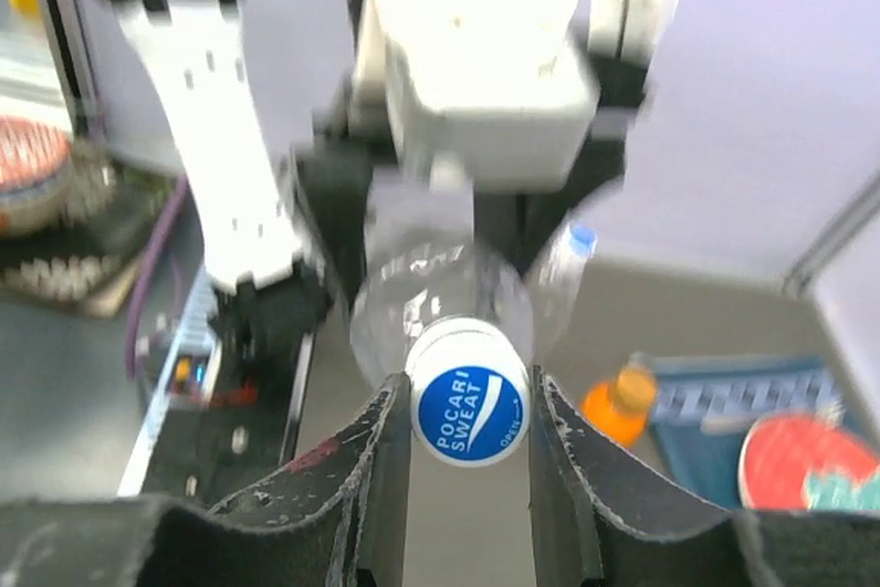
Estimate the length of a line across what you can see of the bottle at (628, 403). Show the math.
Actual span ≈ 5.3 cm
Edges: (599, 384), (647, 416)
Apparent span = √((647 − 599)² + (416 − 384)²) = 58 px
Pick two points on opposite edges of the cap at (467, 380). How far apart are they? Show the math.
Actual span ≈ 3.5 cm
Edges: (460, 318), (478, 465)
Apparent span = √((478 − 460)² + (465 − 318)²) = 148 px
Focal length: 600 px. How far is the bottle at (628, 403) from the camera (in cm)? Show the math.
Depth = focal length × actual span ÷ apparent span = 600 × 5.3 ÷ 58 = 54.8 cm
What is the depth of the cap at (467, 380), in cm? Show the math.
Depth = focal length × actual span ÷ apparent span = 600 × 3.5 ÷ 148 = 14.2 cm
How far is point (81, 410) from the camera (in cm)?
50.6
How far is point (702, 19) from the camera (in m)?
0.645
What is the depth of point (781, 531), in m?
0.033
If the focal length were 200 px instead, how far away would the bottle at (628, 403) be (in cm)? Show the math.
Depth = focal length × actual span ÷ apparent span = 200 × 5.3 ÷ 58 = 18.3 cm
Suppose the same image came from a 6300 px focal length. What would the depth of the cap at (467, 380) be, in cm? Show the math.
Depth = focal length × actual span ÷ apparent span = 6300 × 3.5 ÷ 148 = 149.0 cm
